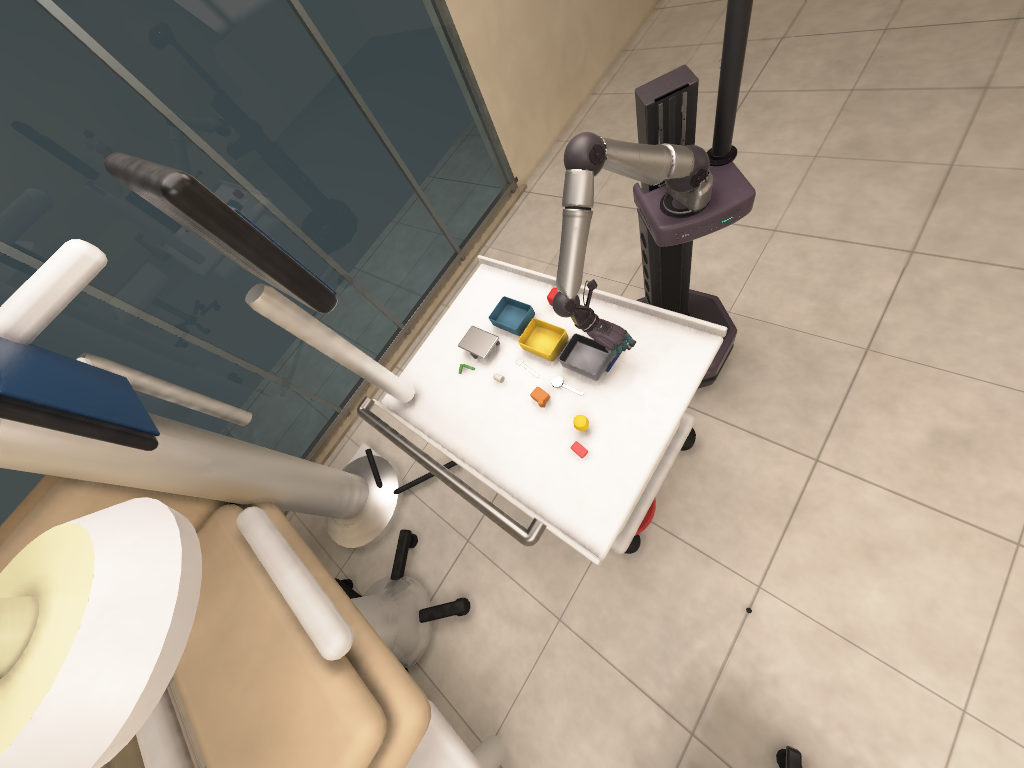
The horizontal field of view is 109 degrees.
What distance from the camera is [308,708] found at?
1057mm

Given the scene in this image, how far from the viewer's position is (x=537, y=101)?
2.88 m

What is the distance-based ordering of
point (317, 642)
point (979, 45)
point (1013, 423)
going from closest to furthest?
point (317, 642)
point (1013, 423)
point (979, 45)

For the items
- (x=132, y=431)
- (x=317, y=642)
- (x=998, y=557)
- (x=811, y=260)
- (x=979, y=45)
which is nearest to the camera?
(x=132, y=431)

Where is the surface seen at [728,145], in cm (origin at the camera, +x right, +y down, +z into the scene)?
(64.0, -70.5, 109.4)

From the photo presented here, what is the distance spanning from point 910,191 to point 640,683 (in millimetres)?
2778

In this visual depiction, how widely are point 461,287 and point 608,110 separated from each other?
2.01 metres

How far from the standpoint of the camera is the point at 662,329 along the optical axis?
3.845ft

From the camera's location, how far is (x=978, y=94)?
2.05 metres

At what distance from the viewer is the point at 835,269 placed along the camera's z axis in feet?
6.32

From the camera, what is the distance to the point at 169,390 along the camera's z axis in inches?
57.87

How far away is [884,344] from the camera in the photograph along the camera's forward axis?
1.71 m

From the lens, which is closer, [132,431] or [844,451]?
[132,431]

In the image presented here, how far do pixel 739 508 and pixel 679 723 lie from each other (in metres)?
0.86

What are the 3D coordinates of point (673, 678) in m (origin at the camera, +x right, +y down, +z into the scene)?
(0.645, 1.177, 1.480)

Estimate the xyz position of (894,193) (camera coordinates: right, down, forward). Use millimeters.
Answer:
(2049, -1020, 1984)

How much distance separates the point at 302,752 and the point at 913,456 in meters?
2.37

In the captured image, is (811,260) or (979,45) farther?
(979,45)

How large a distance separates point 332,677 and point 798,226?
295.3cm

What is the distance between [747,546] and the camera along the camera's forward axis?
61.93 inches

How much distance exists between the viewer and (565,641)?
166.1cm

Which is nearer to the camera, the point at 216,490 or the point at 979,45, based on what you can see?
the point at 216,490

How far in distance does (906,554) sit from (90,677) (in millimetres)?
2287
